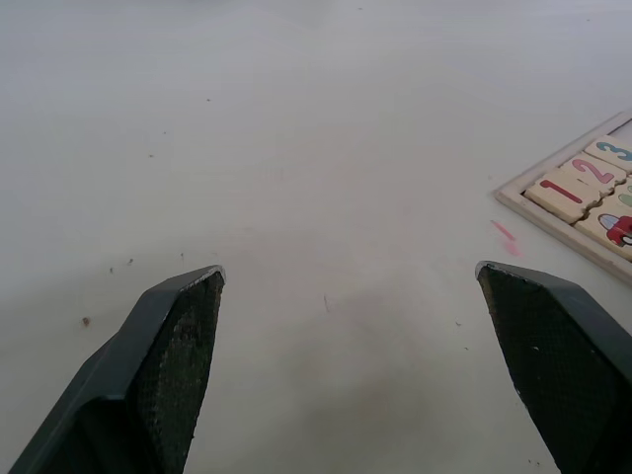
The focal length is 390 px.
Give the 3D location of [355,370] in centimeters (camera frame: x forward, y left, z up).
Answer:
(12.2, -1.2, -4.2)

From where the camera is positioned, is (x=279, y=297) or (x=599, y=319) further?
(x=279, y=297)

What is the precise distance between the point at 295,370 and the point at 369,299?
3.9cm

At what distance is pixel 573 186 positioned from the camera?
0.670ft

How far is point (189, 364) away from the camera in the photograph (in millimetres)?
75

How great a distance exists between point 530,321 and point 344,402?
59 millimetres

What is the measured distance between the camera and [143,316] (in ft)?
0.219

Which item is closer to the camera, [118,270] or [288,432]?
[288,432]

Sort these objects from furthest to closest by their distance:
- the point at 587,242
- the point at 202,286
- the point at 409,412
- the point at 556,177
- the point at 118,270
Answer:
the point at 556,177 > the point at 587,242 > the point at 118,270 > the point at 409,412 > the point at 202,286

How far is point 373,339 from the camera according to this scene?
0.430ft

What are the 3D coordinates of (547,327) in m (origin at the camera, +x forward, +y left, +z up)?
(0.073, -0.044, -0.017)

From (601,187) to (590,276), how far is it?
0.237 feet

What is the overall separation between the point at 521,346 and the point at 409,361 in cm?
4.9

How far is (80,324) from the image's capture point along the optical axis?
0.121 m

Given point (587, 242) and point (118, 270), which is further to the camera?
point (587, 242)

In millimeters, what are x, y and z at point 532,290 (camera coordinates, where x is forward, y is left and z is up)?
(78, -44, -11)

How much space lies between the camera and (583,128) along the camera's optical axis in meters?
0.264

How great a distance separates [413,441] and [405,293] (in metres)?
0.054

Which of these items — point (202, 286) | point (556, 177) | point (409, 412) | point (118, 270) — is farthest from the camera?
point (556, 177)

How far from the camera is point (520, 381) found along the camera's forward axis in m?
0.083

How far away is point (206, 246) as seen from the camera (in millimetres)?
149

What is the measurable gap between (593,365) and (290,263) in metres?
0.104

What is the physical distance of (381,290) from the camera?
0.477ft
